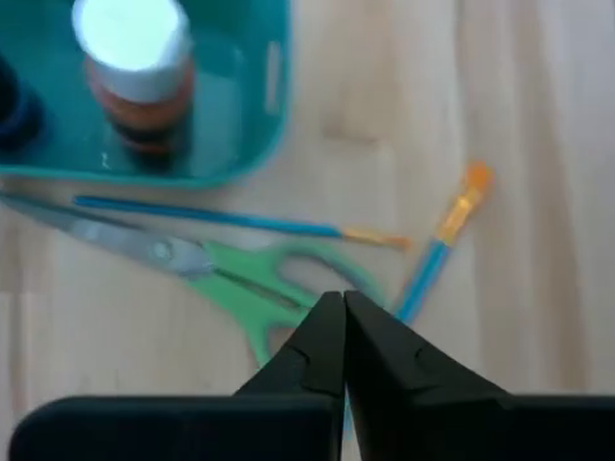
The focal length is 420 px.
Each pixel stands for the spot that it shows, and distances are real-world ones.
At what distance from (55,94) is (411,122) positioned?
18.8cm

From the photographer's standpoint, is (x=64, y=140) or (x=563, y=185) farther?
(x=563, y=185)

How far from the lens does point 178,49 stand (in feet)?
0.372

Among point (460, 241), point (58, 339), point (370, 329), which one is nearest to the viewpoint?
point (370, 329)

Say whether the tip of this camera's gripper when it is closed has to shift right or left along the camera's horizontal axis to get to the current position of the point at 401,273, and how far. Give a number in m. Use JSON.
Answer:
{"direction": "right", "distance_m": 0.043}

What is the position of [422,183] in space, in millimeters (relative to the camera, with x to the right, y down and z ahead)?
(67, -27, 243)

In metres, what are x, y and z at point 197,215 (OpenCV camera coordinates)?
(-0.054, -0.007, 0.206)

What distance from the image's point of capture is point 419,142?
246 millimetres

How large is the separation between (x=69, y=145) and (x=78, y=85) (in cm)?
3.0

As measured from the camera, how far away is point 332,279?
222 millimetres

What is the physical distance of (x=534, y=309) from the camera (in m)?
0.254

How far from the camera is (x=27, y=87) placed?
0.162 meters

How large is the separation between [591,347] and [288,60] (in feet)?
0.837

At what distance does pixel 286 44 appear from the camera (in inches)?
6.60

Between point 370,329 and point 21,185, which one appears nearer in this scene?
point 370,329

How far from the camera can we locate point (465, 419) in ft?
0.140

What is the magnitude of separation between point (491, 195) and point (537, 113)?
70mm

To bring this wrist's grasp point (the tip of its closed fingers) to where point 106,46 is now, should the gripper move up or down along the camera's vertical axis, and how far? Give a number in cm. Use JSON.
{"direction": "up", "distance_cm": 6.8}

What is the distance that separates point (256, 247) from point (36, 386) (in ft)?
0.381

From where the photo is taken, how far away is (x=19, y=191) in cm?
18.7

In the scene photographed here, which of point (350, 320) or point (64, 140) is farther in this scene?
point (64, 140)

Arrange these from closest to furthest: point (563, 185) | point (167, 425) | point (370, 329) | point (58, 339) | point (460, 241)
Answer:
1. point (167, 425)
2. point (370, 329)
3. point (58, 339)
4. point (460, 241)
5. point (563, 185)

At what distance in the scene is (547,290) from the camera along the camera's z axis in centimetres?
25.8

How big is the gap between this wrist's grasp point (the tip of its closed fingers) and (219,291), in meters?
0.105

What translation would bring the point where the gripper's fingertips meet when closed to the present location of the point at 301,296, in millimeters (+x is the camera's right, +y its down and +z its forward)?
(-12, 13, 101)

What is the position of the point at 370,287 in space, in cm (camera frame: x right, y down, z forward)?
(3.4, 3.1, 22.6)

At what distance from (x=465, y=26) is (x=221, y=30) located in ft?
0.516
